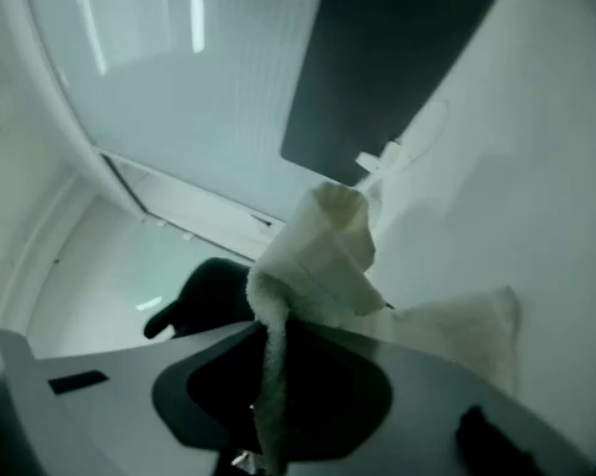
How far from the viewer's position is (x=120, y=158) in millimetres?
734

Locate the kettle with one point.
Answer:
[200,298]

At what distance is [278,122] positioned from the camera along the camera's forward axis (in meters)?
0.440

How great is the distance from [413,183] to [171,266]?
5.858 ft

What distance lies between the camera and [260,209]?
0.807 metres

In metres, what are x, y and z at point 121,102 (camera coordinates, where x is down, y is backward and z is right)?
(-0.540, -0.433, -0.683)

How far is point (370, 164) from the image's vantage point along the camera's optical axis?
0.407m

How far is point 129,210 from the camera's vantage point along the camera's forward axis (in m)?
1.463

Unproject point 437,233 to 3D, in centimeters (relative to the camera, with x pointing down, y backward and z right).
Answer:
(-0.4, -18.5, 15.5)

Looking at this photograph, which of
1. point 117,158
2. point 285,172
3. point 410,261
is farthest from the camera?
point 117,158

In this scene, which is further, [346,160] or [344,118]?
[346,160]

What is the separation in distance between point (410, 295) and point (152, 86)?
0.816 meters

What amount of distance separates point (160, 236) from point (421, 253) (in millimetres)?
1930

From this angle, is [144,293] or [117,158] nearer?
[117,158]

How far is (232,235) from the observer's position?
1547 millimetres

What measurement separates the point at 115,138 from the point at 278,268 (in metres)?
1.191

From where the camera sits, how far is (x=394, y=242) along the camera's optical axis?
260 millimetres

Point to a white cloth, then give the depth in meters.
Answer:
(315, 256), 0.107 meters

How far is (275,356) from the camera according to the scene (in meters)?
0.093
